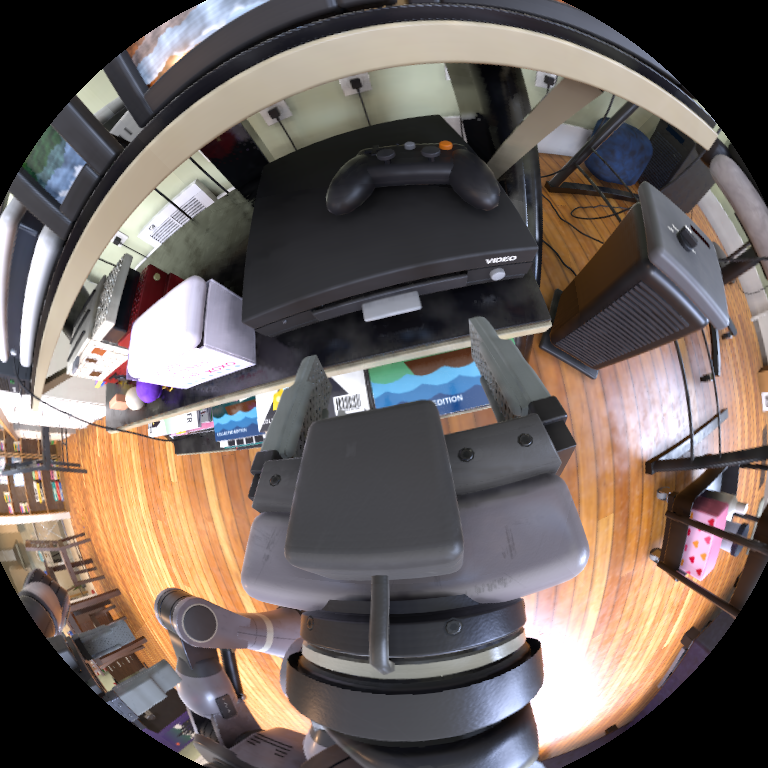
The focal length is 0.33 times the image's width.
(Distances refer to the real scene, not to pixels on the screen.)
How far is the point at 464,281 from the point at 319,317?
13.3 cm

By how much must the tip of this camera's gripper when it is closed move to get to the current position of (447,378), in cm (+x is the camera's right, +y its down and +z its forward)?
(6.0, 1.3, 10.9)

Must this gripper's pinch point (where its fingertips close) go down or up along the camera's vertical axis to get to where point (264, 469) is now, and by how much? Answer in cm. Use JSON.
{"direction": "down", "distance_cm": 4.9}

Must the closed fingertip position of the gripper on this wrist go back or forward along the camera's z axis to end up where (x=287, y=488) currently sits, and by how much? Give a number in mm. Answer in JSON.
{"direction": "back", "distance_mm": 85}

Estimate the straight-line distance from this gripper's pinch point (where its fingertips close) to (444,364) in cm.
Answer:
12.5

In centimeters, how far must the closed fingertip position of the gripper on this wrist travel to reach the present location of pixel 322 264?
10.8

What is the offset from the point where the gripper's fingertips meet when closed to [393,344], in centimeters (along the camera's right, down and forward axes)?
(0.2, -1.8, 7.4)

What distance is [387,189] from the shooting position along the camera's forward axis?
0.642 ft

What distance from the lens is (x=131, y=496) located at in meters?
0.764

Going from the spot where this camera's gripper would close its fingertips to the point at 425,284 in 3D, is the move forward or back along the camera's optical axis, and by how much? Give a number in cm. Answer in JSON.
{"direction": "forward", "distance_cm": 4.2}

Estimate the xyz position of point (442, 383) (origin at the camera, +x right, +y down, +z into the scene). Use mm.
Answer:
(62, -1, 266)

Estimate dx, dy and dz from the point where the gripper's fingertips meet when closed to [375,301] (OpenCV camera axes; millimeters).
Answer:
(-14, -53, 55)

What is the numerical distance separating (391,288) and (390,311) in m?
0.023

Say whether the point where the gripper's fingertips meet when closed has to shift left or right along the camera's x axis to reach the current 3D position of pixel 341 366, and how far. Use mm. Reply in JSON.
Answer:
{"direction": "left", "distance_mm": 49}

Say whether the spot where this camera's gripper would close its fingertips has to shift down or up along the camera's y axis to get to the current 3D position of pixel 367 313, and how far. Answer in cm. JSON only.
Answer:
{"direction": "up", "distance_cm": 4.2}

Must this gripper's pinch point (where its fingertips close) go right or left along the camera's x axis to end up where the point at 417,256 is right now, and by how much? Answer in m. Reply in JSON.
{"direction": "right", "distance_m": 0.019}

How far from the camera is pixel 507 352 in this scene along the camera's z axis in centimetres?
10.7

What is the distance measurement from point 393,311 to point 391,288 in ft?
0.078

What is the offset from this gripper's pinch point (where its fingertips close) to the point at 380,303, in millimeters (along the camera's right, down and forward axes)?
(-10, -50, 53)

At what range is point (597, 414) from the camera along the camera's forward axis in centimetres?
46.8
